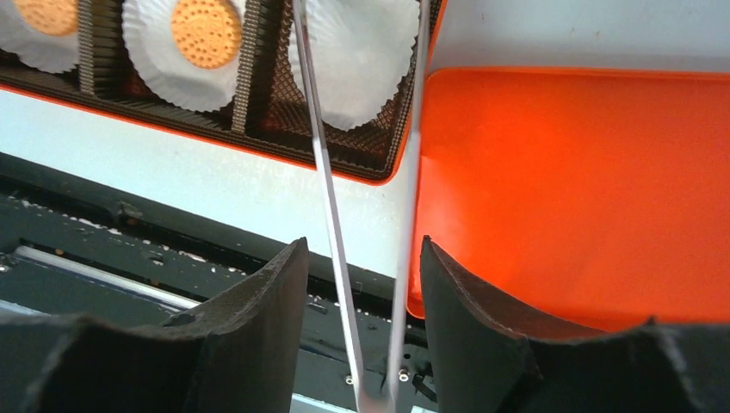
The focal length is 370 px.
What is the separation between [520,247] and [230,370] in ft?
0.914

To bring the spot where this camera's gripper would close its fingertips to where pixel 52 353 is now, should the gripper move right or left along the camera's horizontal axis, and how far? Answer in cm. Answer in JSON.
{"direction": "left", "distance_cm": 2.6}

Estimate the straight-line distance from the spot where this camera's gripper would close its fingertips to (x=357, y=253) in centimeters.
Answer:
16.8

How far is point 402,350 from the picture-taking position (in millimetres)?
340

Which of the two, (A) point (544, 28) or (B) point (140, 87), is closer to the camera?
(A) point (544, 28)

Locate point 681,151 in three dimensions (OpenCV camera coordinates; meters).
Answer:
(0.222, -0.039, 0.260)

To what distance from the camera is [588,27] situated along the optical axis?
24.1 centimetres

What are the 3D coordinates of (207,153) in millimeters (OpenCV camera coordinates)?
(-129, -43, 297)

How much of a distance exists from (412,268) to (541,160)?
0.131m

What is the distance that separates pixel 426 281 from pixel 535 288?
0.224 meters

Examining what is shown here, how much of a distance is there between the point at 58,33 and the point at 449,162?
0.971ft

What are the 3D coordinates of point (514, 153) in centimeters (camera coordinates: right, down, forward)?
(10.8, -3.9, 27.2)

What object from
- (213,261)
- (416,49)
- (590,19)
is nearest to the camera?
(416,49)

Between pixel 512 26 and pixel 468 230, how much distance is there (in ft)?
0.490

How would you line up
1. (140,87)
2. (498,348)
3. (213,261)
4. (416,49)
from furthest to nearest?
1. (213,261)
2. (140,87)
3. (416,49)
4. (498,348)

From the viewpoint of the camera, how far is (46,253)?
1.130ft

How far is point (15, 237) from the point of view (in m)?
0.340

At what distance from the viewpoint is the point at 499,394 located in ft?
0.201

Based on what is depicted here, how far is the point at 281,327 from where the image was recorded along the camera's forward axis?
0.097m

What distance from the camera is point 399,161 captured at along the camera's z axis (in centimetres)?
23.3

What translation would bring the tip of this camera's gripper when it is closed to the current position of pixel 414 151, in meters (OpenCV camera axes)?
(0.036, -0.058, 0.128)

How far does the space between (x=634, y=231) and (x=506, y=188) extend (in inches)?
4.18

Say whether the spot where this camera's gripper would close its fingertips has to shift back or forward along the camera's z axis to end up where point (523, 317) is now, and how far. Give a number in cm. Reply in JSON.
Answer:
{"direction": "back", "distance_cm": 7.3}

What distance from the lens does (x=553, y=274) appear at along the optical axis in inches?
12.00

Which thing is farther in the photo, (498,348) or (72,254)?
(72,254)

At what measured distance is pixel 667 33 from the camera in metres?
0.238

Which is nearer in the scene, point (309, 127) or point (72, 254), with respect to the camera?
point (309, 127)
